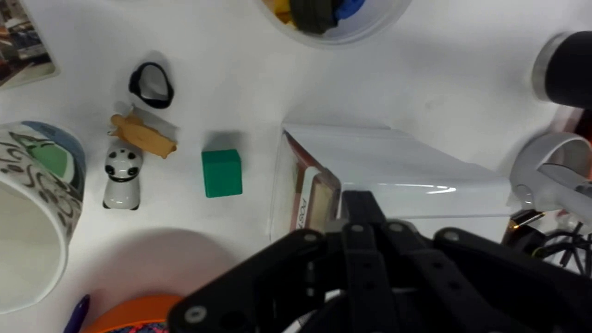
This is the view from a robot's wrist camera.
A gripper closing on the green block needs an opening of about 3 cm.
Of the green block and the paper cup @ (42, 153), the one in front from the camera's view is the paper cup.
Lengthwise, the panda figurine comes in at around 5 cm.
